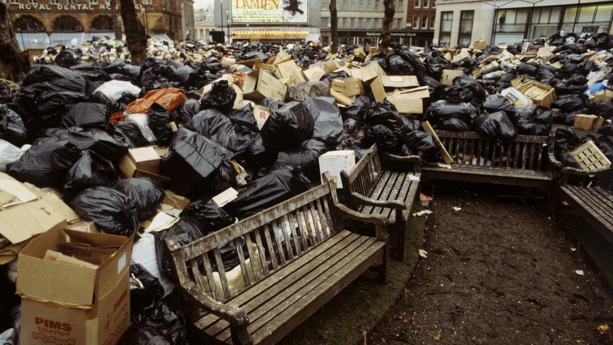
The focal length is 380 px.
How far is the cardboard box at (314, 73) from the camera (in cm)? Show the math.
Edge pixels: (302, 72), (325, 72)
Physical size ≈ 41.1 cm
Size in pixels = 325 - 302 = 23 px
Depth = focal length · physical size / size in pixels = 380 · 41.1 / 23 = 679.0 cm
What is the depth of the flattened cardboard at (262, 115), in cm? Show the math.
Edge pixels: (259, 105), (259, 129)
Physical size ≈ 31.0 cm
Size in pixels = 129 - 105 = 24 px
Depth = focal length · physical size / size in pixels = 380 · 31.0 / 24 = 490.8 cm
